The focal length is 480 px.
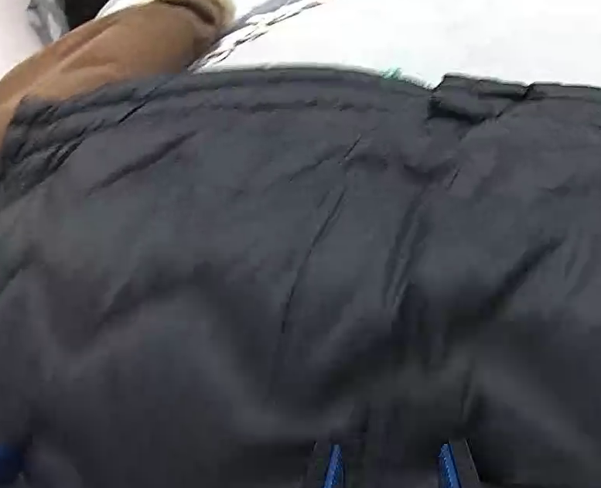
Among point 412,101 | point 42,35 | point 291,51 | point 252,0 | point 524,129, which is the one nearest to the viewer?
point 524,129

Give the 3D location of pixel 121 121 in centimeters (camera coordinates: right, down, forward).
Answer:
(-9.7, -6.8, 24.2)

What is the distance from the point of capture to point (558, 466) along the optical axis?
0.310 ft

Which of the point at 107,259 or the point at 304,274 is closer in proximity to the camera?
the point at 304,274

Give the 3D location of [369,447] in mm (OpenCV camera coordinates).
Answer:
(17, 51, 114)

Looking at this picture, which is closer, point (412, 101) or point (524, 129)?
point (524, 129)

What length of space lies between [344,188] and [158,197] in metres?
0.08

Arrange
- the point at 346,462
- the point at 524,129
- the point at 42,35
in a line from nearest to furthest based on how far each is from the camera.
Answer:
the point at 346,462 → the point at 524,129 → the point at 42,35

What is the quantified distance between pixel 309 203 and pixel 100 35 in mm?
412

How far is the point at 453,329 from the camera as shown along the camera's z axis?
119 mm

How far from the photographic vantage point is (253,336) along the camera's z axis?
13.5cm

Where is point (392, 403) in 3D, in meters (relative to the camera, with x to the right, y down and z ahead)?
(0.023, 0.041, 0.117)

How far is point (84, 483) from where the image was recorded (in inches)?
5.03

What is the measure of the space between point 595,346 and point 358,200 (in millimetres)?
87

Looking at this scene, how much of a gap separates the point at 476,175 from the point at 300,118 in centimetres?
8.5

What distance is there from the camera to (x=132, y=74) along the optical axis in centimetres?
40.6

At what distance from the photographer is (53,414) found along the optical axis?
14.5 cm

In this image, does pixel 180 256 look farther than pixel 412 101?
No

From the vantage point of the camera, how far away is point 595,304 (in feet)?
0.35

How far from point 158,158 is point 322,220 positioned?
101 millimetres

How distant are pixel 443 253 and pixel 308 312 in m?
0.04

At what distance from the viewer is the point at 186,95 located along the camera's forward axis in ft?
0.82

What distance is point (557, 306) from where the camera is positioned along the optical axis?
111 mm
